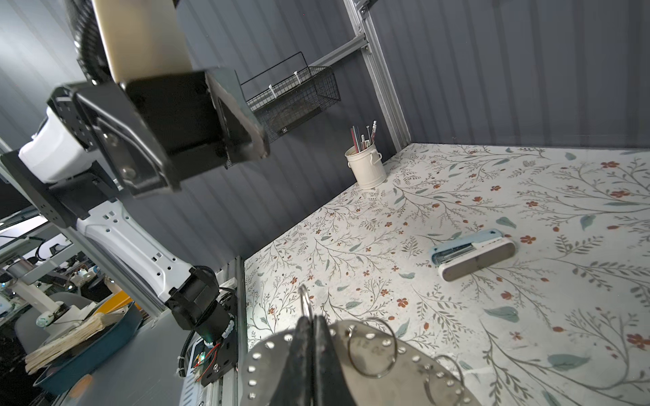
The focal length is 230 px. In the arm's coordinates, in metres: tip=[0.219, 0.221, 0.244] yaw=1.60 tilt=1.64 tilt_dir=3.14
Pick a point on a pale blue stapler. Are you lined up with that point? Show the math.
Pale blue stapler: pixel (473, 257)
Where the gripper would land if lowered straight down: below the image
Offset right in the image ≈ 0.159 m
Offset up in the image ≈ 0.198 m
Image right, in the arm's axes = (cos(yaw), sin(yaw)) = (cos(1.60), sin(1.60)) = (-0.029, 1.000)
Image up, in the arm's axes = (-sin(yaw), cos(yaw)) = (-1.000, -0.029)
Move = offset right × image right + offset up × image up = 0.159 × (-0.029, 1.000) + 0.198 × (-1.000, -0.029) = (-0.203, 0.153) m
Target = tip + move = (0.219, 0.221) + (-0.203, 0.153) = (0.016, 0.374) m
Length of the move = √((-0.203)² + 0.153²) = 0.254 m
Lined up (within 0.02 m)? 0.254 ≥ 0.02, so no
